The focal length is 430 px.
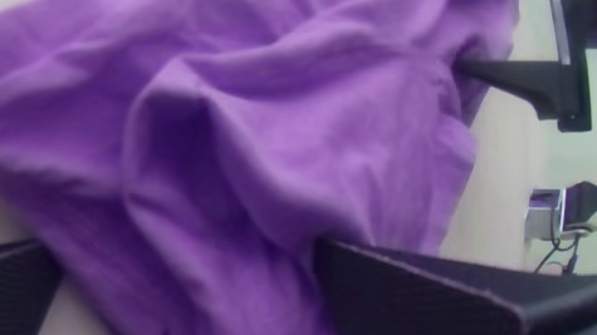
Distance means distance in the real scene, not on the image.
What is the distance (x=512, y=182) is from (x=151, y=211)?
46.1 cm

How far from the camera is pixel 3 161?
73 millimetres

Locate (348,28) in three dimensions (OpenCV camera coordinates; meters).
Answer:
(0.019, -0.047, 0.144)

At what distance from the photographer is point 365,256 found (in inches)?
3.55

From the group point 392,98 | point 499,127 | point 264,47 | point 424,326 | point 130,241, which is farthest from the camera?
point 499,127

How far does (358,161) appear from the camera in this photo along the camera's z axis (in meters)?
0.13

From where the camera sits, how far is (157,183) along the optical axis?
0.10 metres

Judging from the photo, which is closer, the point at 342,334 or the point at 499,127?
the point at 342,334

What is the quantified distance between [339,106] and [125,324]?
0.293ft

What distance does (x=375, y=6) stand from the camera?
160 mm

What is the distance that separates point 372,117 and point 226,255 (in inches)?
2.68

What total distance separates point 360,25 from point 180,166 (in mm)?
87

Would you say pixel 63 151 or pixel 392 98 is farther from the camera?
pixel 392 98

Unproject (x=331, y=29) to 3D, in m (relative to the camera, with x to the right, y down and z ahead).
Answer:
(0.012, -0.045, 0.139)

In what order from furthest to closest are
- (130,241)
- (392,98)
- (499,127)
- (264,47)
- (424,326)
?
(499,127) → (392,98) → (264,47) → (130,241) → (424,326)

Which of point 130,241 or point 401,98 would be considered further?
point 401,98

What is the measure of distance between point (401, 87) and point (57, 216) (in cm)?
12.7

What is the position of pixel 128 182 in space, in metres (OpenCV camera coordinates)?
(-0.037, 0.004, 0.091)

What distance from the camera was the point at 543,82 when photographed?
0.23 meters

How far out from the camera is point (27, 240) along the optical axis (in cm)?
8.1

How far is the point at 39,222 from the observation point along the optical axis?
3.25 inches

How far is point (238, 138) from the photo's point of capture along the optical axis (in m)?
0.10

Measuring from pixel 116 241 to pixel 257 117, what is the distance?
0.163 feet
